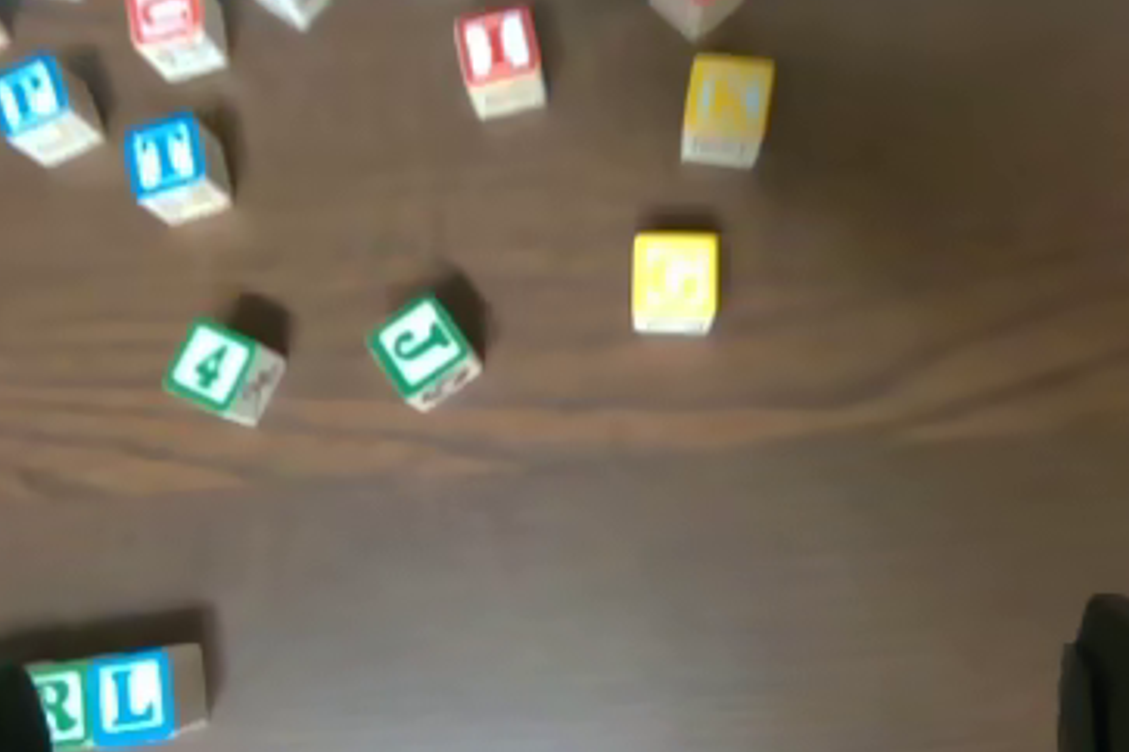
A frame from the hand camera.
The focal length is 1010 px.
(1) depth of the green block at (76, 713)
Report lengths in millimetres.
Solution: 362 millimetres
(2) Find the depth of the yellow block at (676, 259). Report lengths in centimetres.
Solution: 37.1 centimetres
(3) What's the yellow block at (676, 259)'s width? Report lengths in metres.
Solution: 0.029 metres
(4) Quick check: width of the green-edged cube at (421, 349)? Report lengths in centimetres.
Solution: 3.1 centimetres
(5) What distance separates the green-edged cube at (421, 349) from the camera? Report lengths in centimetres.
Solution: 37.6 centimetres
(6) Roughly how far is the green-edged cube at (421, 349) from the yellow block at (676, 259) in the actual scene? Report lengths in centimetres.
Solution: 10.0 centimetres
